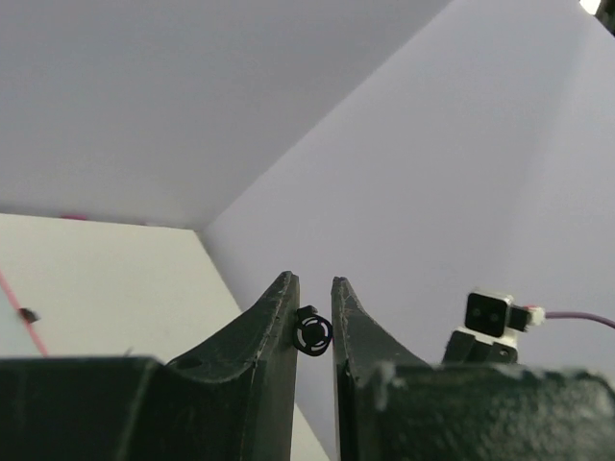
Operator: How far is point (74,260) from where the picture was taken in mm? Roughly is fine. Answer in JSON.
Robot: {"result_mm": 687}
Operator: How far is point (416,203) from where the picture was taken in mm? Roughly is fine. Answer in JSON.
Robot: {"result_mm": 859}
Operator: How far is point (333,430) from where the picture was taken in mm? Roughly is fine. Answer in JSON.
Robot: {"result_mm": 875}
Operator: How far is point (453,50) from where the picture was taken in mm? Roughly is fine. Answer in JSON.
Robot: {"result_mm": 838}
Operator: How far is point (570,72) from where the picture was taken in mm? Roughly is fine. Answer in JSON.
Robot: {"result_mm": 741}
